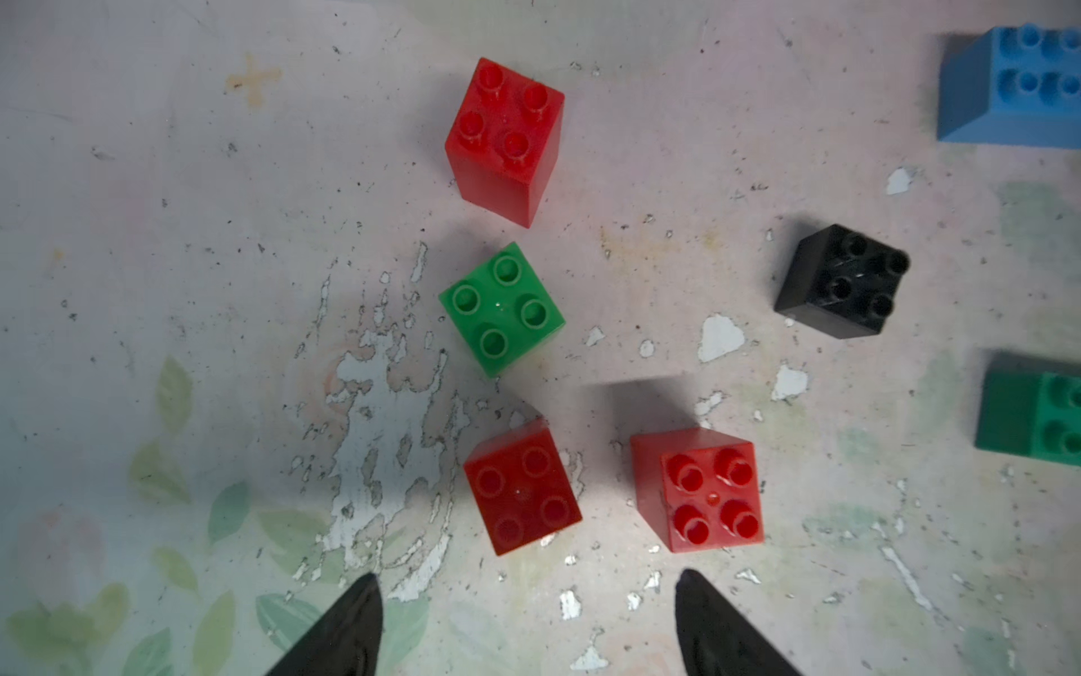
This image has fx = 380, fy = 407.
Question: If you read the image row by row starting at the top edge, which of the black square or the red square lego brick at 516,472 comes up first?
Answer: The black square

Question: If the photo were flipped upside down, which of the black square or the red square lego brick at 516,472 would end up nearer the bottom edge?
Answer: The black square

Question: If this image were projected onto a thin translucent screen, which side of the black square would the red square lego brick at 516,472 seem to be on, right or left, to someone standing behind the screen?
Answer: Right

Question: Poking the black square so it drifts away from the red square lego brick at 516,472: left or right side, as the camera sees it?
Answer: Left

